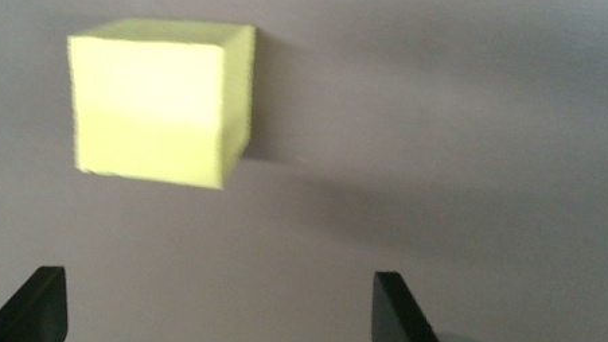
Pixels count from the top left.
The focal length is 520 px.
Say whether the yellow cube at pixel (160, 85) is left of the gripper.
Yes.
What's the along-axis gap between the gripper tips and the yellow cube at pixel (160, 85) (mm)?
Approx. 50 mm.
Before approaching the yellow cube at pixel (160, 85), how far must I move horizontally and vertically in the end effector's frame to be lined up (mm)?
27 mm left, 64 mm up.
